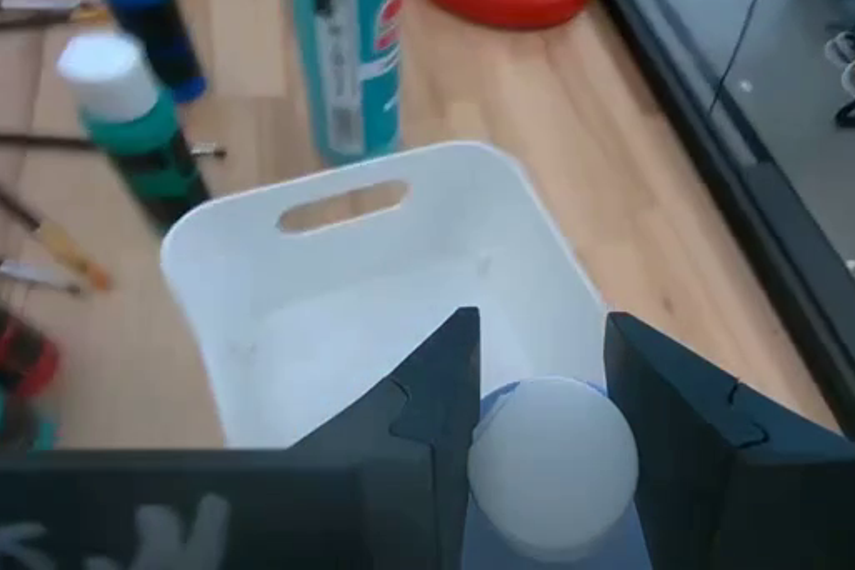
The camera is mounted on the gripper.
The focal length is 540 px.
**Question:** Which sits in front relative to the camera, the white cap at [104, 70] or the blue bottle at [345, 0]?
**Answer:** The white cap, by the look of it.

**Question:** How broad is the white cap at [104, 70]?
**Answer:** It measures about 0.029 metres.

